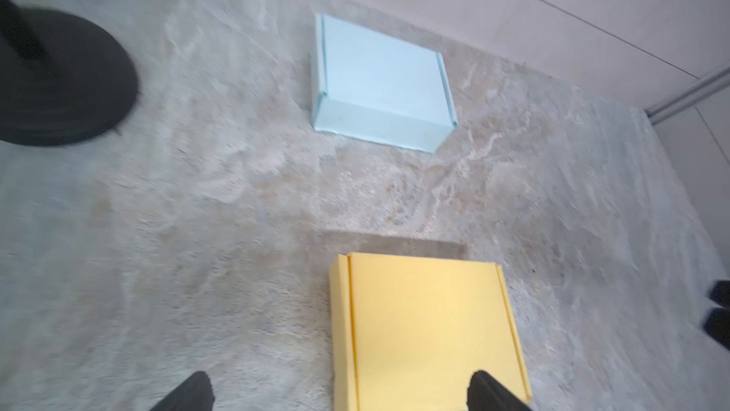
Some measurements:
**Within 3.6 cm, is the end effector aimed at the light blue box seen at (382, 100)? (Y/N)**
N

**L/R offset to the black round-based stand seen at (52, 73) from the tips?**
20.6 cm left

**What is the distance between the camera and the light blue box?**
26.4 cm

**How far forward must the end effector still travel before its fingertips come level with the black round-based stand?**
16.5 cm

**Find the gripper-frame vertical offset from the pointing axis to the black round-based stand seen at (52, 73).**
9.7 cm up

